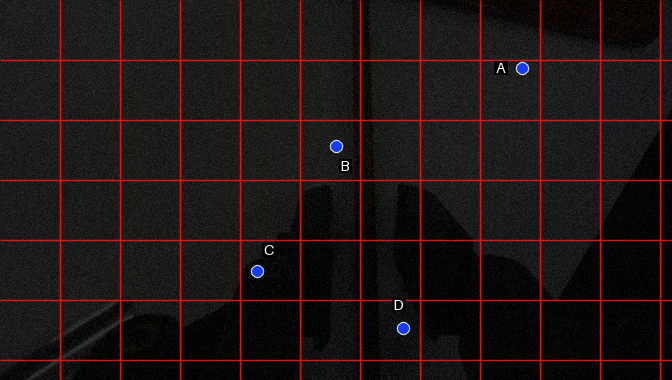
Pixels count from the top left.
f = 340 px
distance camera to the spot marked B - 12 cm
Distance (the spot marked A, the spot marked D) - 10 cm
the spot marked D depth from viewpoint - 11 cm
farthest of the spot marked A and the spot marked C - the spot marked A
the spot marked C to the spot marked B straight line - 6 cm
